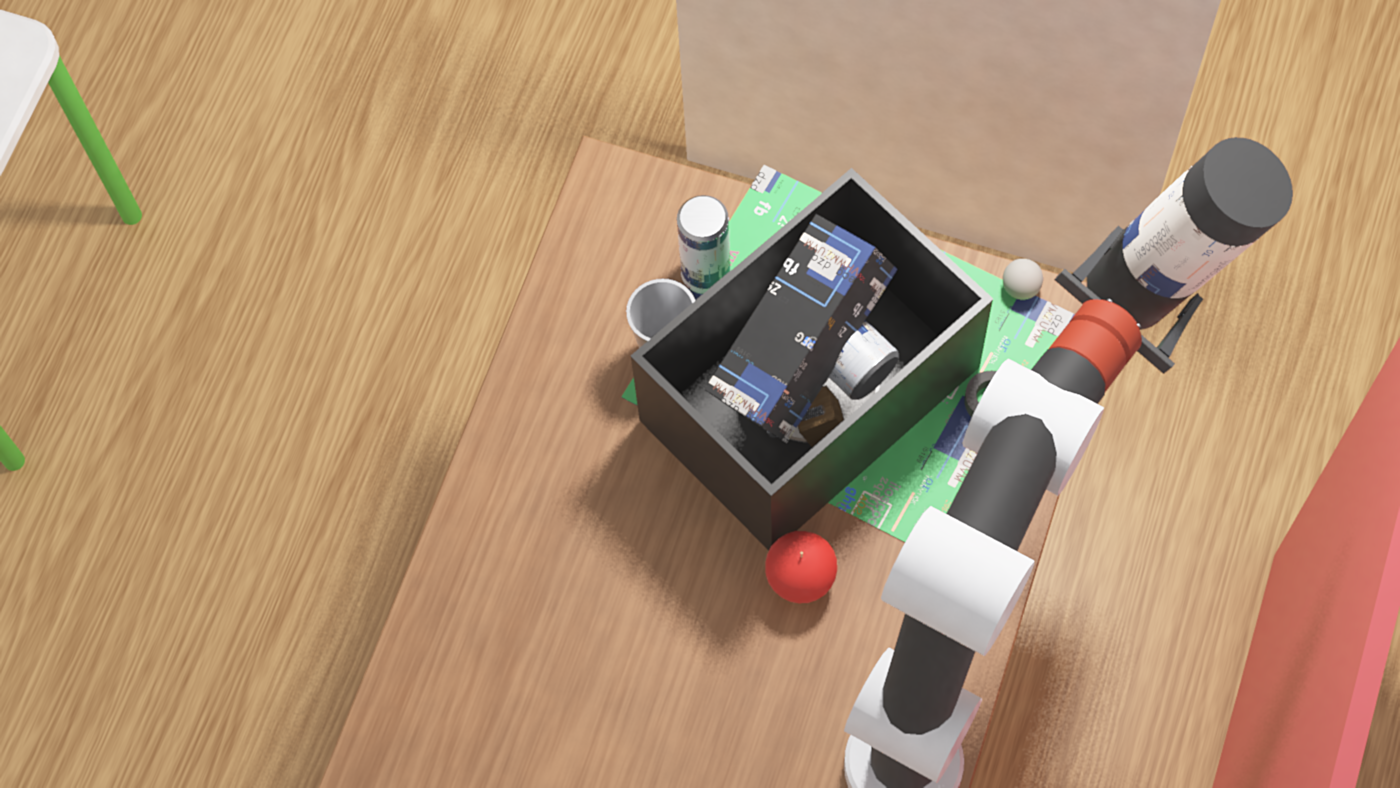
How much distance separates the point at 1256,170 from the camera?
7.139 feet

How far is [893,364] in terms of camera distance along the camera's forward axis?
96.21 inches

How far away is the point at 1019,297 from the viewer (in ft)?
8.48

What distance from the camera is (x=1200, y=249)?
7.225 ft

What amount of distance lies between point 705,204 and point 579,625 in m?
0.45

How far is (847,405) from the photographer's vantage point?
2556 millimetres

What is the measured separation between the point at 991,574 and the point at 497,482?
0.73 metres

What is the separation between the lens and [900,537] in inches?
98.74

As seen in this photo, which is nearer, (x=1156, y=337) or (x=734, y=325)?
(x=734, y=325)

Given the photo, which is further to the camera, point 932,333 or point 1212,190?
point 932,333

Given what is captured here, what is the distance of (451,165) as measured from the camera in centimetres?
340.0

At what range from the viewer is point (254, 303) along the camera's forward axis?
332.8 cm

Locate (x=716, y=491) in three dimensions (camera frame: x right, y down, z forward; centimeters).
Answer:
(1.7, 9.9, 251.0)

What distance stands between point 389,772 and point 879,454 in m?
0.59

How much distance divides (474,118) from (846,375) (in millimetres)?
1168

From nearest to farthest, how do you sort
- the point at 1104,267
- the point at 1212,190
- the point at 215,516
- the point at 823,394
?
the point at 1212,190
the point at 1104,267
the point at 823,394
the point at 215,516

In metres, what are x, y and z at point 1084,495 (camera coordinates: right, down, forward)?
(0.497, 0.131, 3.188)
